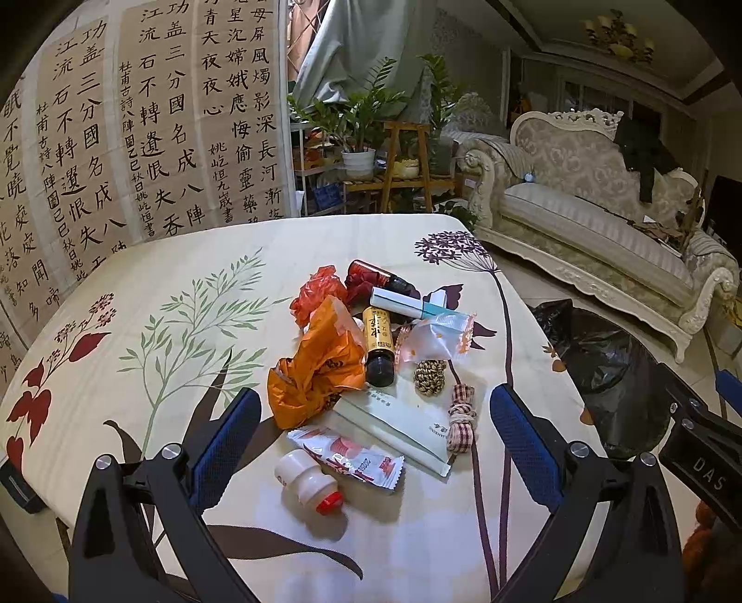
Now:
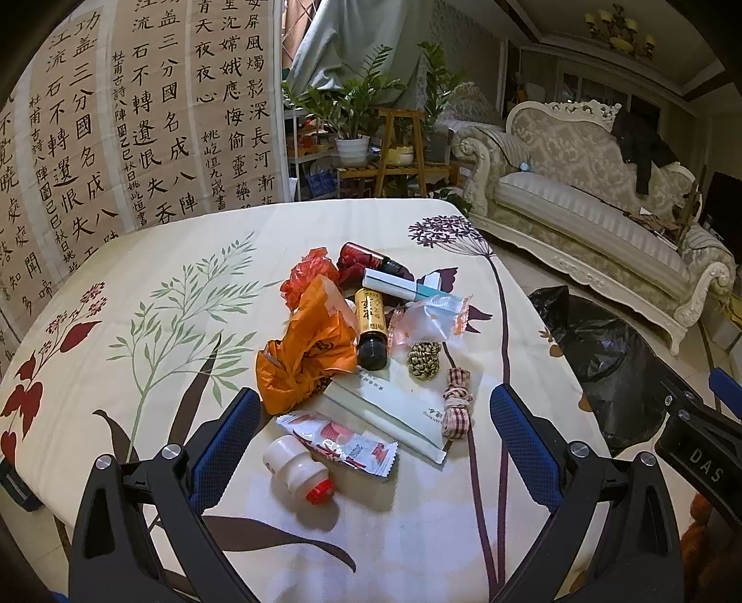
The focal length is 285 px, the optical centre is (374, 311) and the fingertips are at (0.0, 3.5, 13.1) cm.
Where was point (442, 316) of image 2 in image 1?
[447, 334]
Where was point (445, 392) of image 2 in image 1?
[450, 408]
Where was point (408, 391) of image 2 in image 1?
[414, 406]
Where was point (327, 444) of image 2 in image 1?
[337, 458]
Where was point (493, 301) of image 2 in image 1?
[498, 317]
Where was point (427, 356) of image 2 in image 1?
[433, 373]
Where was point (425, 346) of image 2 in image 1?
[430, 363]
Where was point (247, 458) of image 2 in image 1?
[257, 470]
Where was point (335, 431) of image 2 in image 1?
[345, 445]
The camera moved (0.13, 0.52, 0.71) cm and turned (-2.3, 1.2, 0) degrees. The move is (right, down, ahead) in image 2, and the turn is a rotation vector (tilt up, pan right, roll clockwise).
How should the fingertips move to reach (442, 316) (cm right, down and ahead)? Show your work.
Same point in image 1: (447, 334)
Lens distortion: small
Corrected for the turn = (447, 334) rotated by (2.3, -1.2, 0) degrees = (441, 322)
Parallax in y = 322 − 316 = 6 px, too small to triangulate
Depth ≈ 19.6 cm
Right of the camera = (x − centre x) × depth ÷ focal length = (442 − 374) × 19.6 ÷ 285 = 4.7 cm
Down from the camera = (y − centre y) × depth ÷ focal length = (316 − 311) × 19.6 ÷ 285 = 0.3 cm
From the fingertips = (right, down, depth) − fingertips = (4.7, 0.3, 19.6) − (0.0, 3.5, 13.1) = (4.7, -3.2, 6.5) cm
Would the fingertips close on that exact spot? no
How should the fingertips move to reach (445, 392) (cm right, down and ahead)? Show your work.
Same point in image 1: (450, 408)
Lens distortion: small
Corrected for the turn = (450, 408) rotated by (2.3, -1.2, 0) degrees = (443, 395)
Parallax in y = 395 − 392 = 3 px, too small to triangulate
Depth ≈ 17.9 cm
Right of the camera ≈ 4.7 cm
Down from the camera ≈ 5.3 cm
From the fingertips = (right, down, depth) − fingertips = (4.7, 5.3, 17.9) − (0.0, 3.5, 13.1) = (4.7, 1.8, 4.8) cm
Would the fingertips close on that exact spot? no
